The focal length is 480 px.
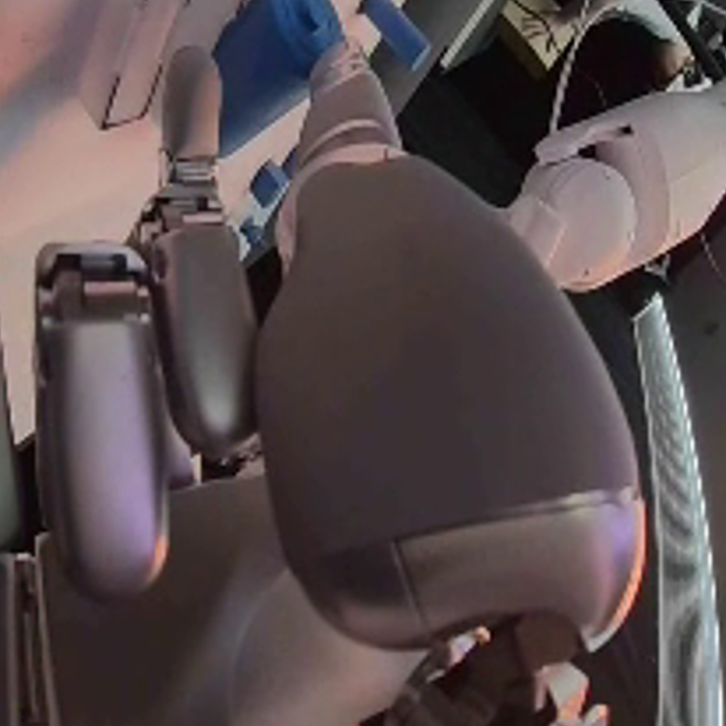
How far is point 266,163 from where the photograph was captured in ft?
0.947

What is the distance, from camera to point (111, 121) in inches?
4.75

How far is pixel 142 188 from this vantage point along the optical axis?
190 millimetres

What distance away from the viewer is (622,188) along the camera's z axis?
32.9 cm

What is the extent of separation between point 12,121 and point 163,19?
0.164ft

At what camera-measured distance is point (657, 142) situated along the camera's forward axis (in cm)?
34.4

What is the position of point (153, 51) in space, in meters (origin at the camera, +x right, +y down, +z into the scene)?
(-0.060, -0.070, 0.113)

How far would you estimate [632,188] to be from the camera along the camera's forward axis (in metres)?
0.348

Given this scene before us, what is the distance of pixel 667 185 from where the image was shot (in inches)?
13.60

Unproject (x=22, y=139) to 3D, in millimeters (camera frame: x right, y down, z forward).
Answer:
(-99, -47, 107)

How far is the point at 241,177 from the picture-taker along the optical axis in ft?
0.901

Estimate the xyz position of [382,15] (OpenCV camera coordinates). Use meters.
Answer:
(0.015, -0.148, 0.227)

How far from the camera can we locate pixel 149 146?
17.0 centimetres
